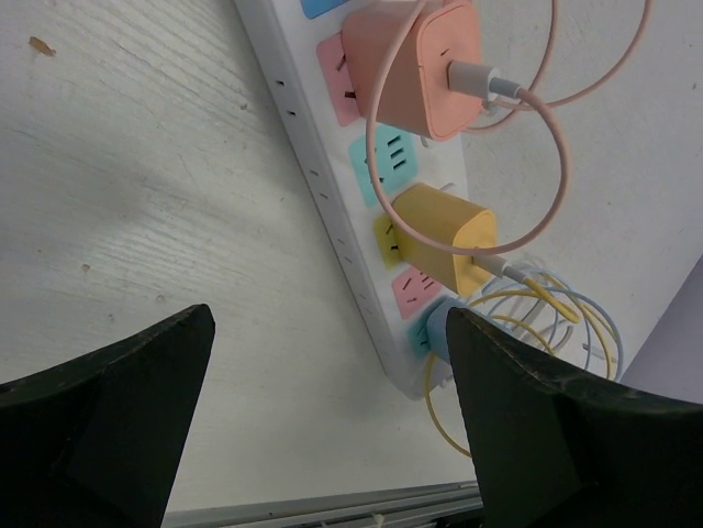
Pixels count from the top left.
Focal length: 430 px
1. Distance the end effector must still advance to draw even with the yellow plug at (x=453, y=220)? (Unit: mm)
approx. 57 mm
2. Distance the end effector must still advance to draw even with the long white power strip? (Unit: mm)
approx. 79 mm
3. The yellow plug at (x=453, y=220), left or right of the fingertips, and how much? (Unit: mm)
54 mm to the right
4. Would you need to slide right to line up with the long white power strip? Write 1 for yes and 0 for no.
0
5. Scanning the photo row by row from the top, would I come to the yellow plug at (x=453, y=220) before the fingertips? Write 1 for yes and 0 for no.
1
